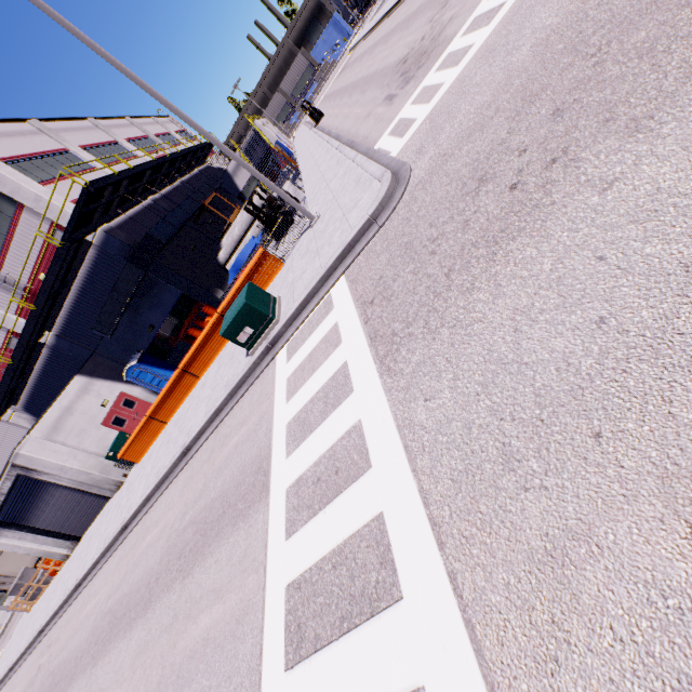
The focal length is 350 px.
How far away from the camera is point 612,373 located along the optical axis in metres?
2.64

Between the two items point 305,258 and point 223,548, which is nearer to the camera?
point 223,548

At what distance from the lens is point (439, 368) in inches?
163

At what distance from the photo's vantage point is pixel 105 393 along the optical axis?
69.5 feet

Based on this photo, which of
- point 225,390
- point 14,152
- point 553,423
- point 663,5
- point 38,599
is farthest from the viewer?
point 38,599

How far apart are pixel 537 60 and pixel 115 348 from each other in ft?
83.9

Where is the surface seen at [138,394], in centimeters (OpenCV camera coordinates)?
(-1357, 315, 2267)

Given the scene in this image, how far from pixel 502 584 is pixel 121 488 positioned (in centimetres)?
2092

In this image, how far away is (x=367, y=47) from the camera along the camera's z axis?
109 feet

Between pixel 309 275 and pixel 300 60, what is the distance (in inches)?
3175

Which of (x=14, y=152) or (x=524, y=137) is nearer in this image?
(x=524, y=137)

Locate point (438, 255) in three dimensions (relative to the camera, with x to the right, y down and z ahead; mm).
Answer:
(1436, -1403, 5375)

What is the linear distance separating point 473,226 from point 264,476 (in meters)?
5.51

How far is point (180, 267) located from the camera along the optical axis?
21.1m

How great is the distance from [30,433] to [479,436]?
22.0 m

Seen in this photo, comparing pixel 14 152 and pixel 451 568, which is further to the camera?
pixel 14 152

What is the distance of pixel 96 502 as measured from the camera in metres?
19.4

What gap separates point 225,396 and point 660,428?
9913mm

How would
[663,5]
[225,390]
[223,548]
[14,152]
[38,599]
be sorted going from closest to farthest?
[663,5] < [223,548] < [225,390] < [14,152] < [38,599]

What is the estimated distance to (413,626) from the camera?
9.52 feet

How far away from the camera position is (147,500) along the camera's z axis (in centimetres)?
1246

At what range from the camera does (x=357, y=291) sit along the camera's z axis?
7.15 metres

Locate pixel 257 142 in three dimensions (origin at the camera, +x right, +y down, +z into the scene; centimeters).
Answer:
(-965, -2231, 3788)
